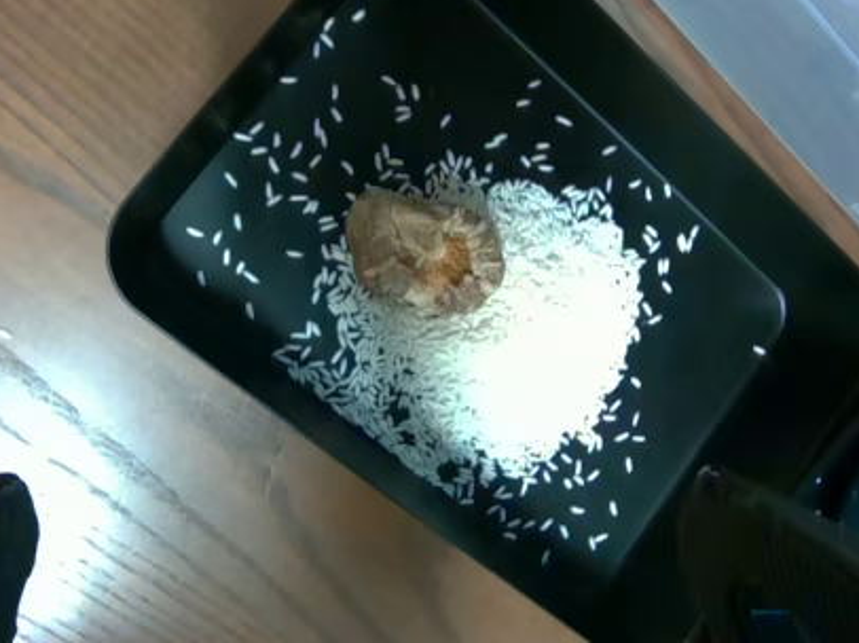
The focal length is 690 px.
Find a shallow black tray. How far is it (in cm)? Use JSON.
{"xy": [489, 30], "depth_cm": 28.0}
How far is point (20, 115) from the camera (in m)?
0.25
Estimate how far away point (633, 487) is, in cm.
30.5
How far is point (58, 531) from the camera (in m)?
0.25
